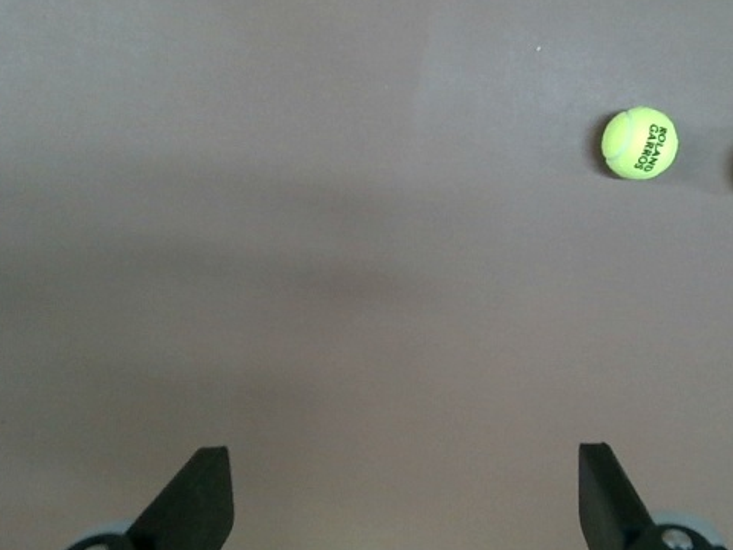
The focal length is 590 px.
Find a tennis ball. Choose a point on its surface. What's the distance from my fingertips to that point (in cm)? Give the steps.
Where the fingertips would meet: pixel (405, 454), depth: about 16.4 cm
Tennis ball: pixel (640, 144), depth: about 54.5 cm
Ahead = object depth - fingertip depth = 54.5 - 16.4 = 38.1 cm
Right of the fingertips: about 19.2 cm
Down from the fingertips: about -14.7 cm
Total distance = sqrt(ahead^2 + right^2 + down^2) = sqrt(38.1^2 + 19.2^2 + (-14.7)^2) = 45.1 cm
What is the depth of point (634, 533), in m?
0.11
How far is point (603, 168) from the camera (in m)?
0.60
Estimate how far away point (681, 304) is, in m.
0.63
